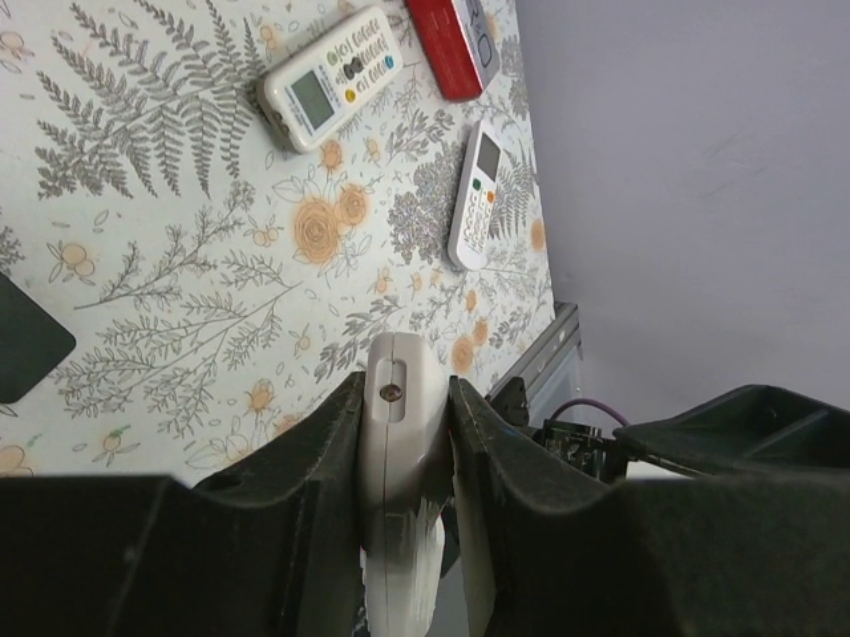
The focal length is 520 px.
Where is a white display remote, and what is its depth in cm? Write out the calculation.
Location: (308, 96)
Edges: (311, 44), (356, 111)
Span in the image = √((356 - 311)² + (111 - 44)²) = 81 px
True span ≈ 4.9 cm
Depth = focal length × true span / span in the image = 520 × 4.9 / 81 = 31.5 cm
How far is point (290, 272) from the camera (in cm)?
34.2
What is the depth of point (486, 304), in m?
0.554
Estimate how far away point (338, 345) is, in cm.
38.1
